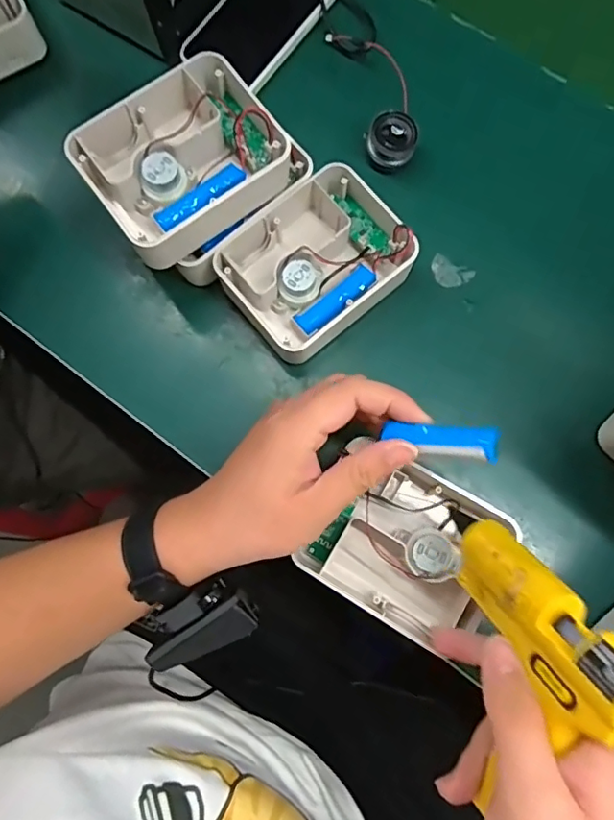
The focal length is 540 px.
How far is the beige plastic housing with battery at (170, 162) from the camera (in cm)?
37.6
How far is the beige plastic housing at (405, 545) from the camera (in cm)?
36.9
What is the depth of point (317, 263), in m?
0.386
